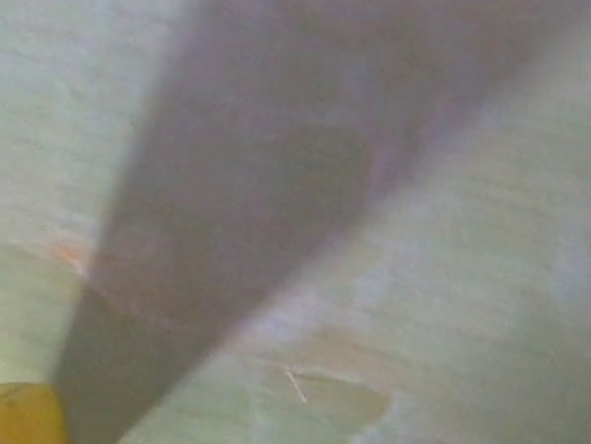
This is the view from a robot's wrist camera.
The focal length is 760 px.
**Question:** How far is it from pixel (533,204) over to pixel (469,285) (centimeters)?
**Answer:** 1.2cm

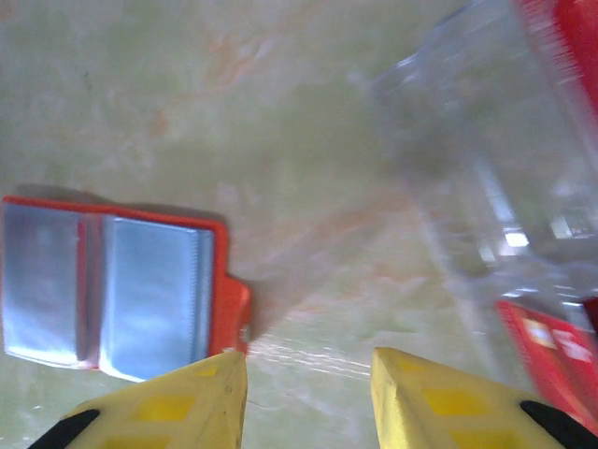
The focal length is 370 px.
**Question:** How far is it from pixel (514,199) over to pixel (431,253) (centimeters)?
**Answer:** 4.4cm

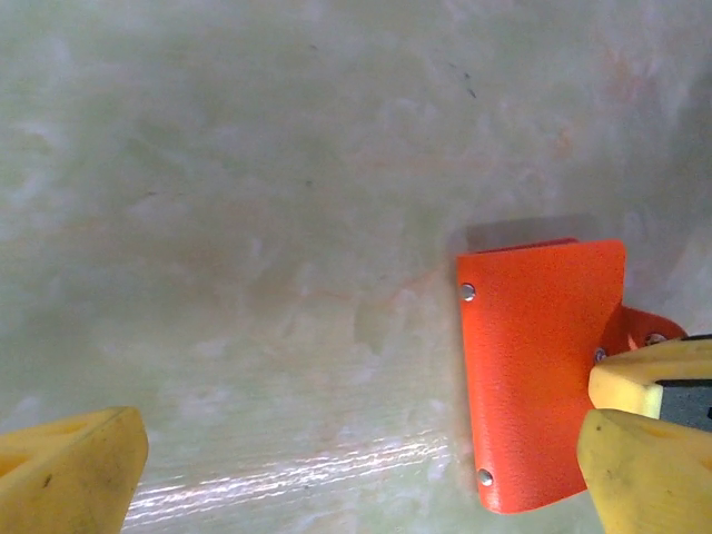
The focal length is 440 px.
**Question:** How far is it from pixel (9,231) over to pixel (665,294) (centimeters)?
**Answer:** 27.5cm

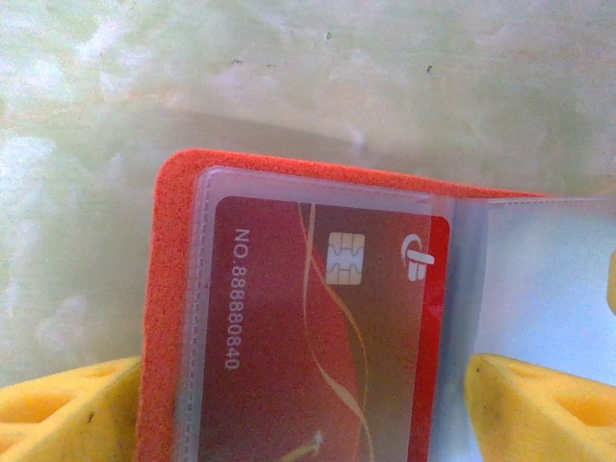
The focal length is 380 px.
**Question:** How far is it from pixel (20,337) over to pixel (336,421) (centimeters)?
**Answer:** 7.6cm

